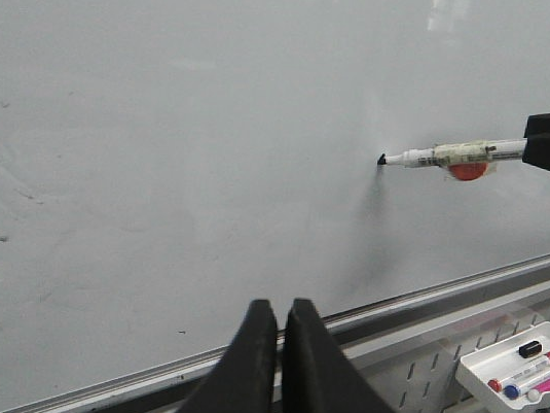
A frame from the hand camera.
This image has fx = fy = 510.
Depth to pixel (231, 100), please. In mm, please. Answer in a sentence.
Answer: That's 317 mm.
Pixel (339, 4): more than 560 mm from the lens or not?
Answer: No
How far is it from pixel (339, 4) over to pixel (342, 346) (mm)? Tell me briefly.
Answer: Approximately 316 mm.
What's the distance to pixel (263, 49) from the camera position (mm)? Tell me briefly.
Answer: Approximately 315 mm.
Does pixel (342, 346) appear deeper in the image than pixel (322, 155)?
Answer: Yes
Range to pixel (230, 145) (mm)? Answer in a sentence.
Answer: It's about 330 mm away.
